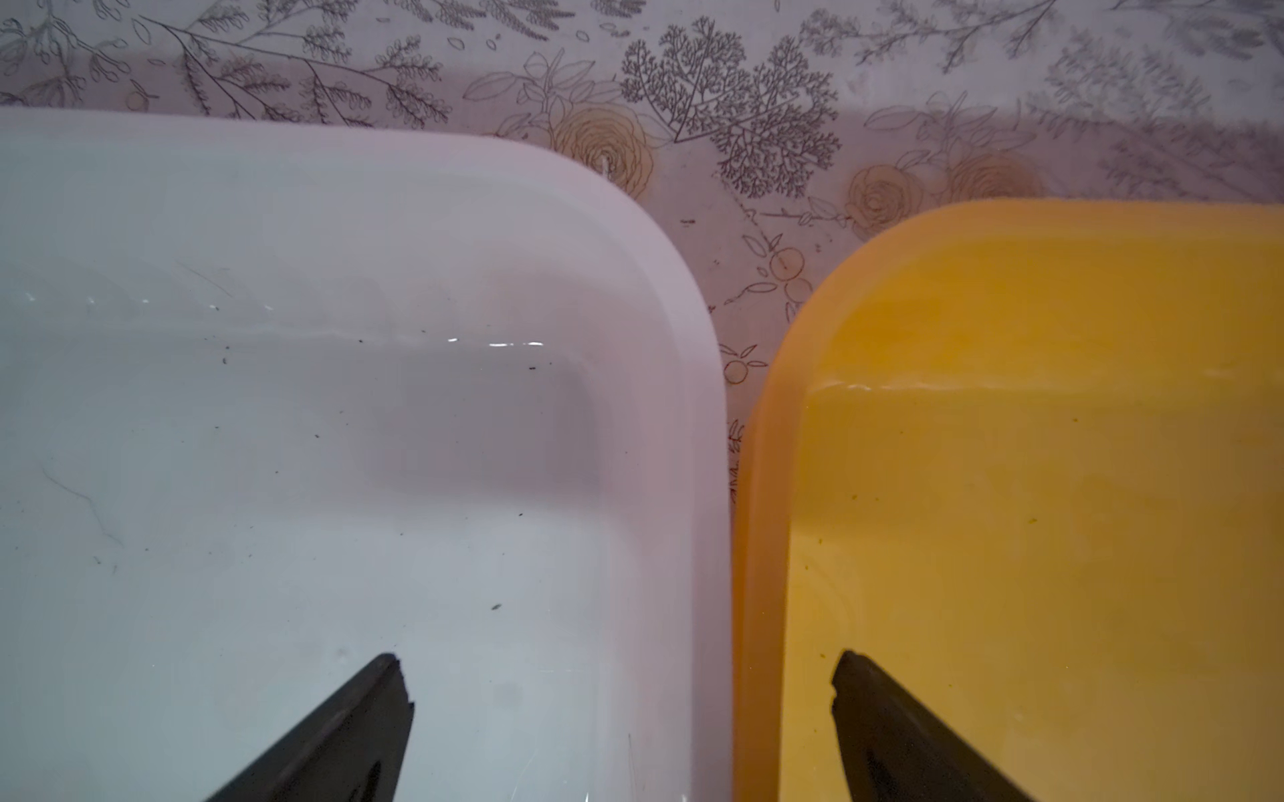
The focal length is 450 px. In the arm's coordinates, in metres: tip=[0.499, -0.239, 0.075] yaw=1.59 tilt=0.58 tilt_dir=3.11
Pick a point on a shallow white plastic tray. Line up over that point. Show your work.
Shallow white plastic tray: pixel (363, 371)
Spot straight below the gripper: (619, 595)
Offset right in the image: about -0.087 m
Offset up in the image: about 0.070 m
Image right, in the arm's axes = (cos(yaw), sin(yaw)) = (cos(1.59), sin(1.59)) = (-0.019, 1.000)
Image up, in the arm's axes = (-sin(yaw), cos(yaw)) = (-1.000, -0.019)
Move = offset right * image right + offset up * image up = -0.087 * (-0.019, 1.000) + 0.070 * (-1.000, -0.019) = (-0.068, -0.088) m
Goal = tip + move = (0.499, -0.239) + (-0.068, -0.088) = (0.431, -0.327) m
Distance to move = sqrt((-0.068)^2 + (-0.088)^2) = 0.111 m
Lined up before moving (within 0.02 m)? 0.111 >= 0.02, so no
